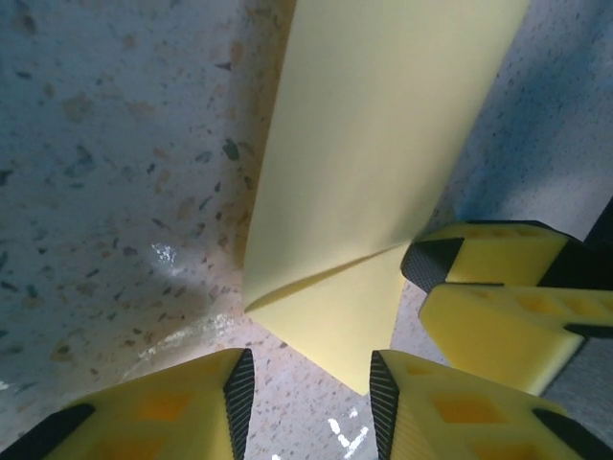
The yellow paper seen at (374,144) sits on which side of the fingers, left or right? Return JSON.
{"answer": "right"}

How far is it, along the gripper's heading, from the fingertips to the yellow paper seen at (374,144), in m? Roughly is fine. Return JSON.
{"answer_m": 0.04}

